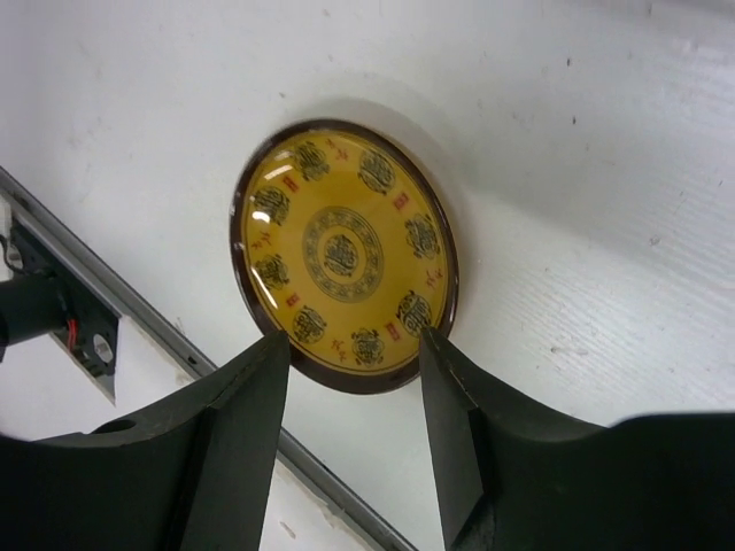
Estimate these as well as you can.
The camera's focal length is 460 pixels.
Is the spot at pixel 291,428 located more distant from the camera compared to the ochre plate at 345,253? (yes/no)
Yes.

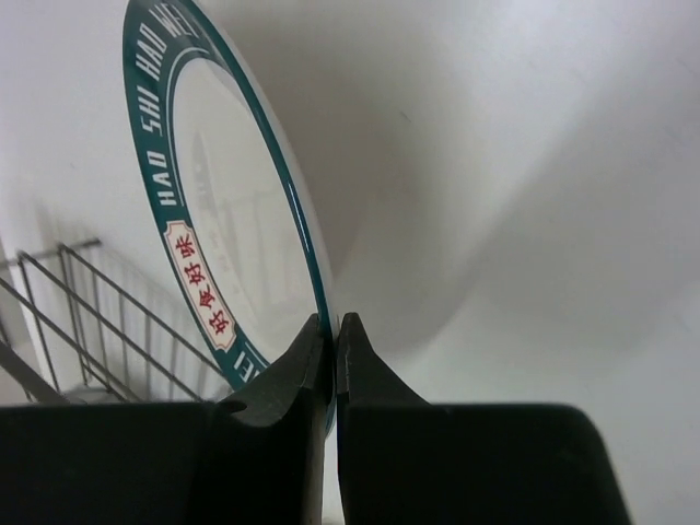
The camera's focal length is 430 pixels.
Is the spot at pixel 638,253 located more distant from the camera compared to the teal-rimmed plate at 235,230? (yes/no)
No.

